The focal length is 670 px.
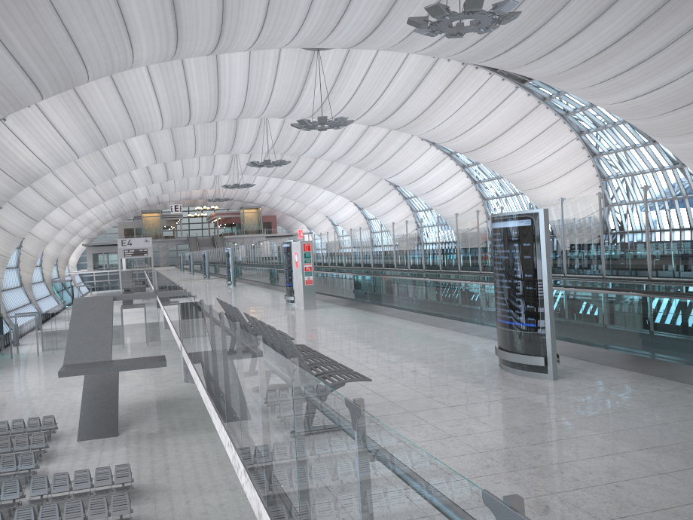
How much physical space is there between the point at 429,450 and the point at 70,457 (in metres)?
20.8

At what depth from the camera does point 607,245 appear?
33.9 ft

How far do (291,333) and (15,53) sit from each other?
1873 centimetres

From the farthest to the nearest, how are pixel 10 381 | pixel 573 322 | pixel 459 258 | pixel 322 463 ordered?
1. pixel 10 381
2. pixel 459 258
3. pixel 573 322
4. pixel 322 463

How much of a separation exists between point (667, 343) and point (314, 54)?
38707 millimetres

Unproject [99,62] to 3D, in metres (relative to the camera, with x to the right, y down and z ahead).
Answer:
(-10.53, -8.42, 28.07)

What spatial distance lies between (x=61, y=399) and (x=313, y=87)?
85.1ft

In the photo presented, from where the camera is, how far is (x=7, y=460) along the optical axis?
20.3 m

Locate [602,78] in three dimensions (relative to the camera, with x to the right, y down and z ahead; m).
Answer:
(13.71, -9.76, 36.01)

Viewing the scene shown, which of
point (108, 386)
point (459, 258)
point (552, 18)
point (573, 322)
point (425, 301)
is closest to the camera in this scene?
point (573, 322)

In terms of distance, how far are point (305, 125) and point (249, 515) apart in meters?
28.4

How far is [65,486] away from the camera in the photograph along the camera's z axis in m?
18.0

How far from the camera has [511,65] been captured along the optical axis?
1461 inches

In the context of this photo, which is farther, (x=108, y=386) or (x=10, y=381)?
(x=10, y=381)

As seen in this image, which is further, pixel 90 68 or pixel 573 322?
pixel 90 68

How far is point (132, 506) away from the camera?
1775cm

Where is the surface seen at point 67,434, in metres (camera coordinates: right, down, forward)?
(-10.74, 6.71, 25.56)

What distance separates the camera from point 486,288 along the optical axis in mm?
10881

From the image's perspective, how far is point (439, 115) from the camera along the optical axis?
50366 mm

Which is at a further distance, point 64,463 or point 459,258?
point 64,463

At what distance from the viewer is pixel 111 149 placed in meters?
58.7

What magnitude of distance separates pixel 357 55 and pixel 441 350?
36924mm

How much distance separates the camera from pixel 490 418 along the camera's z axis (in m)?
5.96
